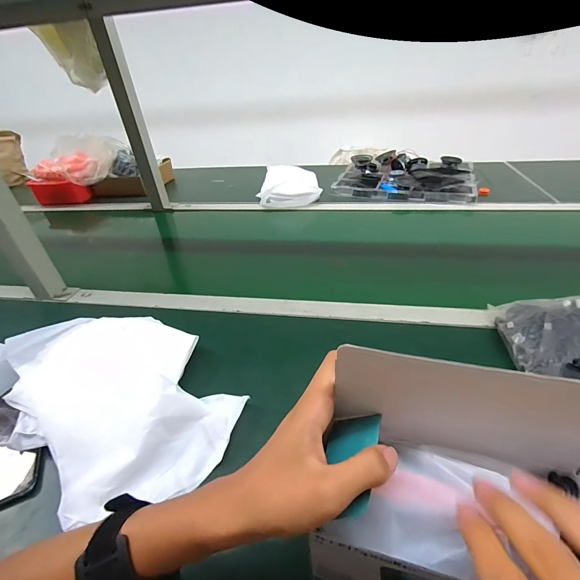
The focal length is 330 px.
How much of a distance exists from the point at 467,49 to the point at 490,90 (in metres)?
0.337

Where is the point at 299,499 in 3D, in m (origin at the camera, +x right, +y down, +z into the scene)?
(0.005, 0.125, 0.196)

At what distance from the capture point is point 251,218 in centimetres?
103.5

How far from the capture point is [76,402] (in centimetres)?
40.6

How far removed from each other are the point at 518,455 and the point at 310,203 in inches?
31.58

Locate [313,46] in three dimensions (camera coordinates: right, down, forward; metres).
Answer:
(0.127, -1.306, 1.756)

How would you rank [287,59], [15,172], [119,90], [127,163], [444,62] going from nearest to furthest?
1. [119,90]
2. [127,163]
3. [15,172]
4. [287,59]
5. [444,62]

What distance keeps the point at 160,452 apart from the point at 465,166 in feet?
3.863

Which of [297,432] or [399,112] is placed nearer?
[297,432]

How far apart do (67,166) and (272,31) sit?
1190 millimetres

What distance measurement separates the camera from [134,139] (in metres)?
0.867

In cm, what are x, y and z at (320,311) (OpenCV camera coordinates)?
(5.1, 3.6, 55.1)

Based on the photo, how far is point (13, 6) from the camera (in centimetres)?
60.2

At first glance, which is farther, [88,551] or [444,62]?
[444,62]

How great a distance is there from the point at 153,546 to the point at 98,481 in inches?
6.80

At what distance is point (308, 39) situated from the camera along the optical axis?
67.10 inches

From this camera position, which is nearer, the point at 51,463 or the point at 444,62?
the point at 51,463

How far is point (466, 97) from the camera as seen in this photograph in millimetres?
2279

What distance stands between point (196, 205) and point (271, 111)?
45.04 inches

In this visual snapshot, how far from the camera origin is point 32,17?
25.95 inches

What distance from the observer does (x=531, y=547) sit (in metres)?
0.153

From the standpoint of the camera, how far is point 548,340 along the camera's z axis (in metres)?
0.396

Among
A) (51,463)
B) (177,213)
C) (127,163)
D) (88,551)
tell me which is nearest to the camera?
(88,551)
